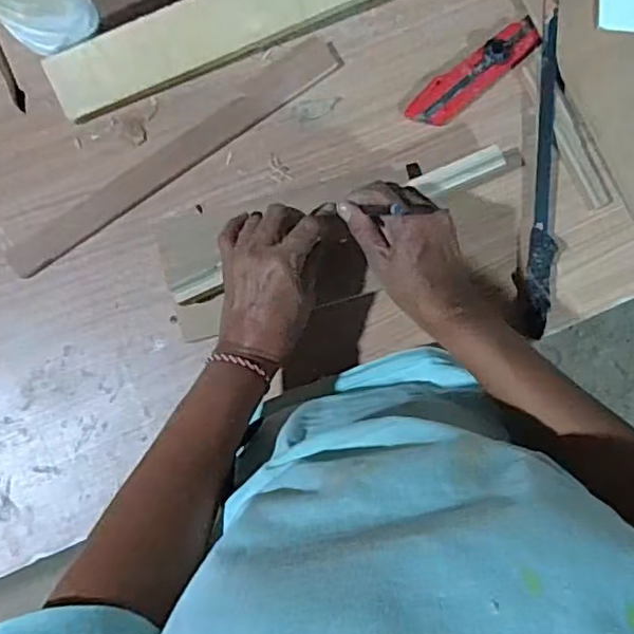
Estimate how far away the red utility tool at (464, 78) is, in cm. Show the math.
Opposite edges: (411, 121), (533, 23)
Physical span across the line of sight ≈ 13.4 cm
Apparent span = sqrt((533 - 411)^2 + (121 - 23)^2) = 156 px
Focal length ≈ 610 px
Depth = focal length * physical span / apparent span = 610 * 13.4 / 156 = 52.4 cm
